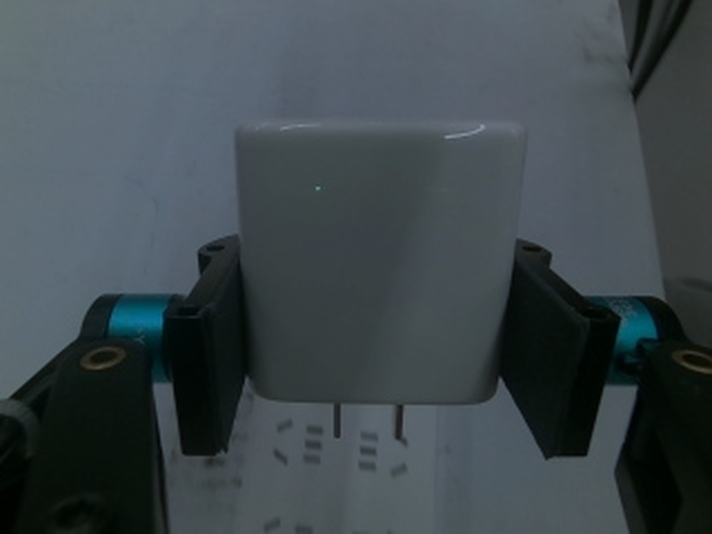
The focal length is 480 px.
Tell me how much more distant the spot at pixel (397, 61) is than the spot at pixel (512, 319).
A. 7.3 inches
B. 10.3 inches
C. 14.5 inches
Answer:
B
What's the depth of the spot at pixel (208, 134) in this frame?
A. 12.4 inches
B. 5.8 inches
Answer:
A
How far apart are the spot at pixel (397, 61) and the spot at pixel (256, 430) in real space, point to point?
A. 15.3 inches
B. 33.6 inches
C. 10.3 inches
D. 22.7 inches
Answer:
C
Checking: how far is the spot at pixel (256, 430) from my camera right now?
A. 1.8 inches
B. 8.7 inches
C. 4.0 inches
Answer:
B
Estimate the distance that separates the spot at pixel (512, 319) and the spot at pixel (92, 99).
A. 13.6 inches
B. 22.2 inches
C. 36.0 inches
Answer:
A
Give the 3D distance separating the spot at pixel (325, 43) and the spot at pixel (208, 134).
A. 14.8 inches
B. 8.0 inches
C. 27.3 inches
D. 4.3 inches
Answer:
D
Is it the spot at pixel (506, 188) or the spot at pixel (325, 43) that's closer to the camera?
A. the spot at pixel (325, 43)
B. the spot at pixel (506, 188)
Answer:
B
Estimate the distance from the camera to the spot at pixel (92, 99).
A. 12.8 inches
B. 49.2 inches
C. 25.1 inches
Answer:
A
